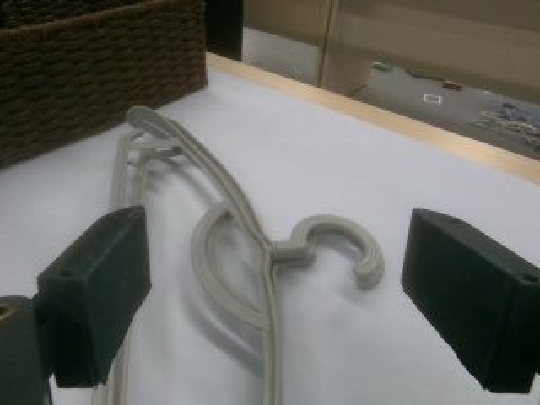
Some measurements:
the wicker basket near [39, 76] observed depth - 13.2 in.
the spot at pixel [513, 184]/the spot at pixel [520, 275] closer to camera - The spot at pixel [520, 275].
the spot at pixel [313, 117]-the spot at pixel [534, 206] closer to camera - The spot at pixel [534, 206].
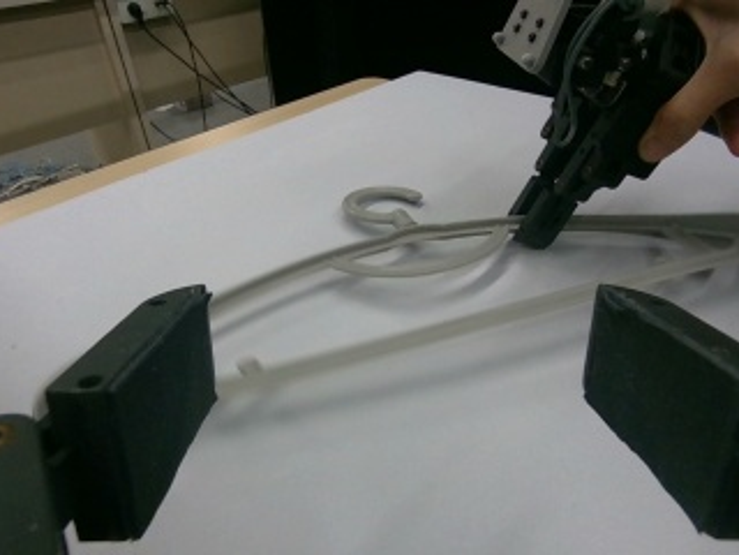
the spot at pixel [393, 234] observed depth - 13.2 in.
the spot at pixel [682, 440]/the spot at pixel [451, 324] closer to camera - The spot at pixel [682, 440].
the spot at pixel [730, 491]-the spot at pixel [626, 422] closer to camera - The spot at pixel [730, 491].
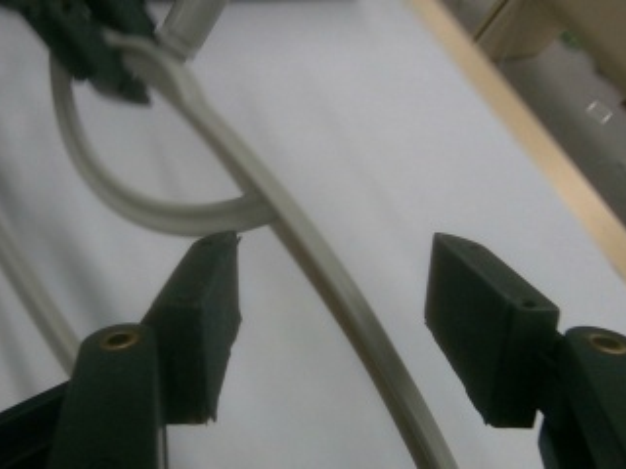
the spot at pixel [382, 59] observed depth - 15.9 in.
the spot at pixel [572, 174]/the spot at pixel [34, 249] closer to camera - The spot at pixel [34, 249].
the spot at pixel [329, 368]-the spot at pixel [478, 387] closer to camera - The spot at pixel [478, 387].
